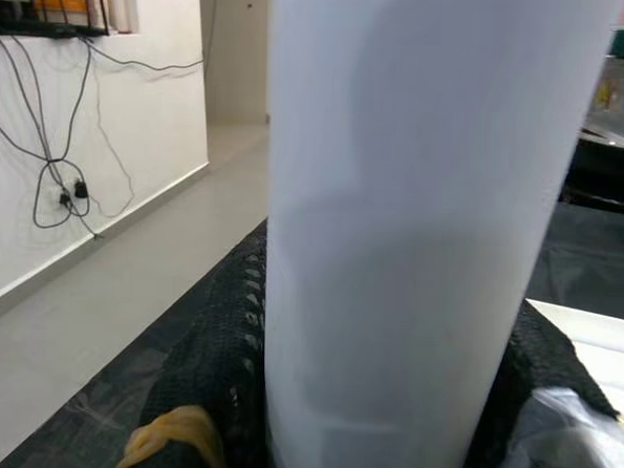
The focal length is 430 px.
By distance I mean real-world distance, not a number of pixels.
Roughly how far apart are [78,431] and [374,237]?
364mm

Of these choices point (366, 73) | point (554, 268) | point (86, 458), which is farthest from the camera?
point (554, 268)

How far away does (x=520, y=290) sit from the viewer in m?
0.064

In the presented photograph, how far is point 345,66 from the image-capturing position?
51 mm

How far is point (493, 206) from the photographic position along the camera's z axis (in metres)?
0.057

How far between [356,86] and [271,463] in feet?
0.180

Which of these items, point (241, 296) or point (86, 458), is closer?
point (241, 296)

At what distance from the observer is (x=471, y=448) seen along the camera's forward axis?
6.5cm

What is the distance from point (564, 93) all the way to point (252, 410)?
5.9 centimetres

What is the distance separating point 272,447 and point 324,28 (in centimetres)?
5.8

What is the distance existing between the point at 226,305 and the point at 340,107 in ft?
0.113

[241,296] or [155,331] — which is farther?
[155,331]

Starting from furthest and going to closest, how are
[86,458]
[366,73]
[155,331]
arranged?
[155,331], [86,458], [366,73]

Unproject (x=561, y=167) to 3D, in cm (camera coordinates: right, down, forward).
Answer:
(3.6, -1.0, 6.0)

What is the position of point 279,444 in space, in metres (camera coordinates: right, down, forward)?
(-0.005, 0.030, 0.061)

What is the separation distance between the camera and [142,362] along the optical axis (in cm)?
39.4

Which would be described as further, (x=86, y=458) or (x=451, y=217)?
(x=86, y=458)

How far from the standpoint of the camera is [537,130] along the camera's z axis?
0.176ft

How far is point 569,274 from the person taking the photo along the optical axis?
1.897 feet

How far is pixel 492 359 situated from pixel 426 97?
0.124 ft

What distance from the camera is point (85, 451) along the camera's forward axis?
31.4 centimetres

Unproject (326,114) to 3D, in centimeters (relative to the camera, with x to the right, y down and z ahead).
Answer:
(0.2, -1.6, 5.4)

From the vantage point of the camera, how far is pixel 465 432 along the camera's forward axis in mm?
61
